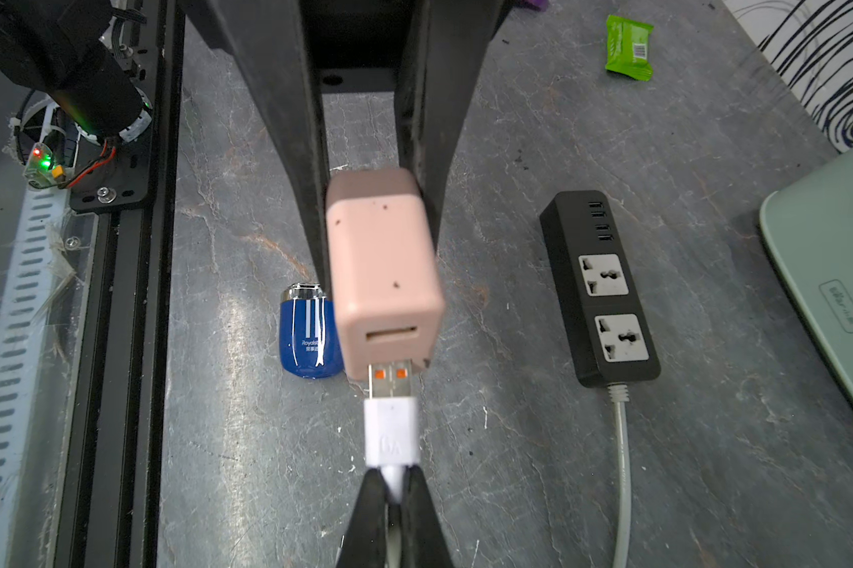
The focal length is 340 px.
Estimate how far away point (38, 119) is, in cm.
35.2
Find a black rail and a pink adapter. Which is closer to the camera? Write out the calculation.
Black rail: at (135, 355), depth ≈ 28.1 cm
Pink adapter: at (382, 261), depth ≈ 7.8 cm
Compare the depths: 7.8 < 28.1
Closer to the camera: pink adapter
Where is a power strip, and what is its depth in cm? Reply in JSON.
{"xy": [600, 286], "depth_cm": 27.6}
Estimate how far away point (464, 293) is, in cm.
30.3
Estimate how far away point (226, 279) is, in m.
0.302
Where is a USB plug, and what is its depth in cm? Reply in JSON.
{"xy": [392, 418], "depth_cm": 8.8}
